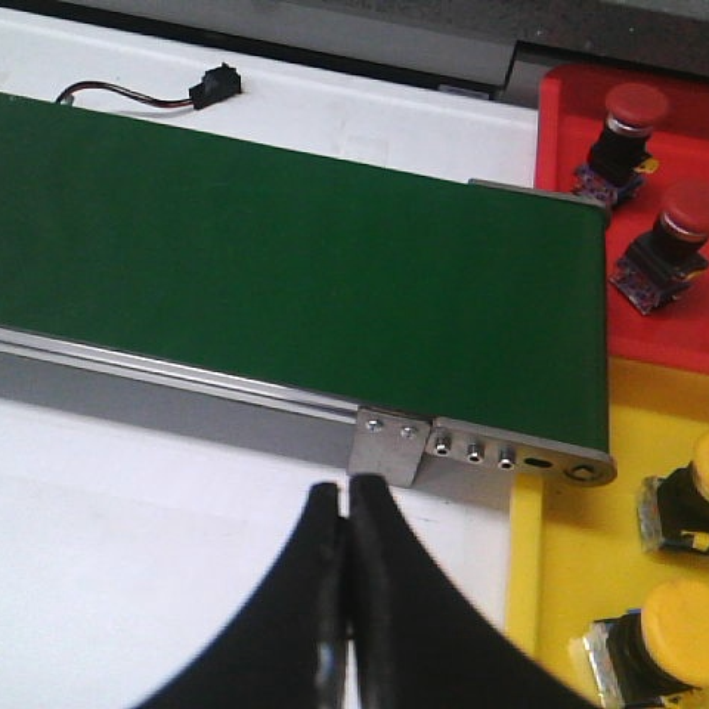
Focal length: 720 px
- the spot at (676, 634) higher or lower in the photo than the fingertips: lower
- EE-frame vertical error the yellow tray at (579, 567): 15.4 cm down
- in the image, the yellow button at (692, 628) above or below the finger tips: below
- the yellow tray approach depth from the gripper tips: 18.8 cm
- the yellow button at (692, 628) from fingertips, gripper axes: 12.4 cm right, then 11.8 cm down, then 10.9 cm forward
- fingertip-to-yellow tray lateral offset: 11.2 cm right
